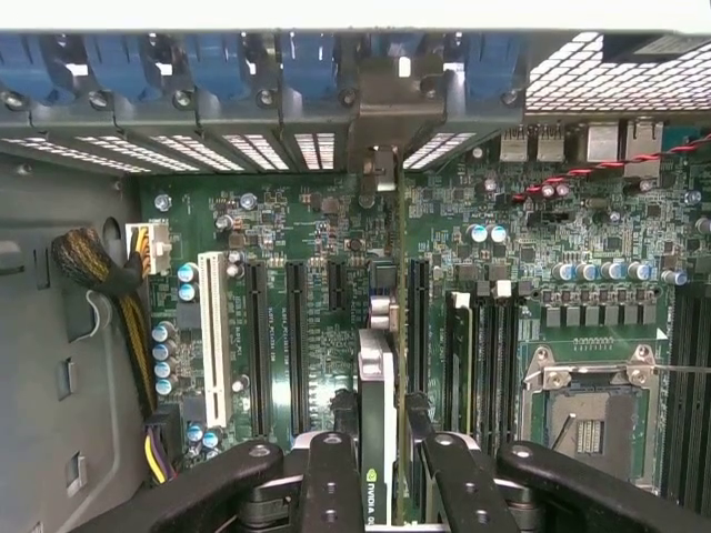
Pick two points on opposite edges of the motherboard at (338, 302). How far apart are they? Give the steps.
Physical span ≈ 27.9 cm
Edge pixels: (148, 292), (676, 321)
Apparent span = √((676 − 148)² + (321 − 292)²) = 529 px
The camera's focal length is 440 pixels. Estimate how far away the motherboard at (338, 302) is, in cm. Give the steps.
Depth = focal length × physical span / apparent span = 440 × 27.9 / 529 = 23.2 cm
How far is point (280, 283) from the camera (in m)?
0.222
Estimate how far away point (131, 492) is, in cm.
20.8
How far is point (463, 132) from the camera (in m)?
0.125
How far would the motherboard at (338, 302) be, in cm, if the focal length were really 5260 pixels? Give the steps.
Depth = focal length × physical span / apparent span = 5260 × 27.9 / 529 = 277.4 cm
